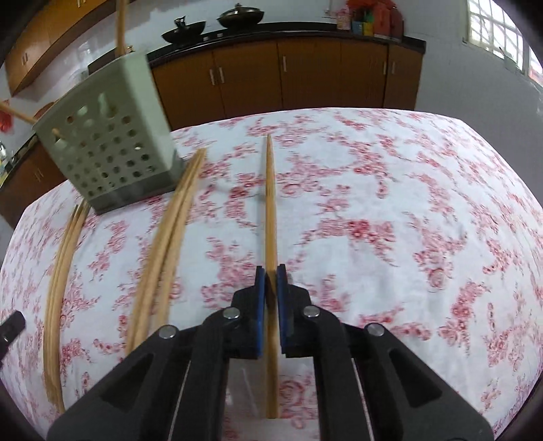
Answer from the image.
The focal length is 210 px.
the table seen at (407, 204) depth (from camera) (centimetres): 16.0
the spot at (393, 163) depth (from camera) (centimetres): 19.9
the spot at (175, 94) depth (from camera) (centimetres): 102.2
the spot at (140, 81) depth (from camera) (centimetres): 11.8
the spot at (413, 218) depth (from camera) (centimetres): 14.9
